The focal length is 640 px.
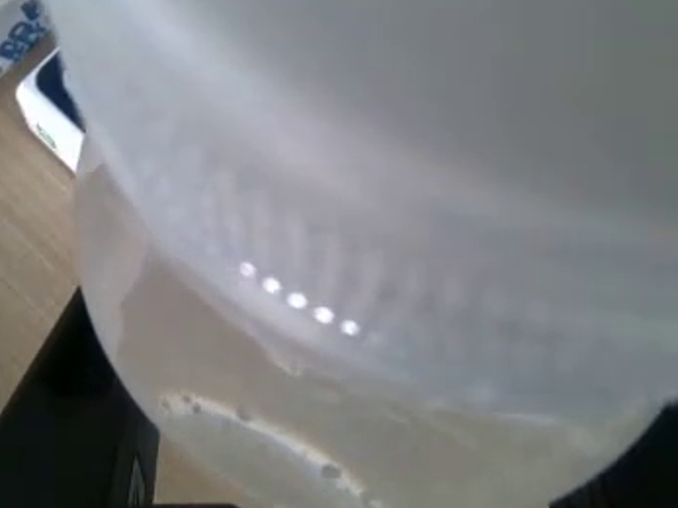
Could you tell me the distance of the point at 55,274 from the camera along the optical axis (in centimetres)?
38.1

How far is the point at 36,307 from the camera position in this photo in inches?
14.72

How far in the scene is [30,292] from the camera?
37.5 centimetres

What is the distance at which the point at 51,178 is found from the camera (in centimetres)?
39.7

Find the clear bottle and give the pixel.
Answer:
(432,194)

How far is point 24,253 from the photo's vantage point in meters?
0.381
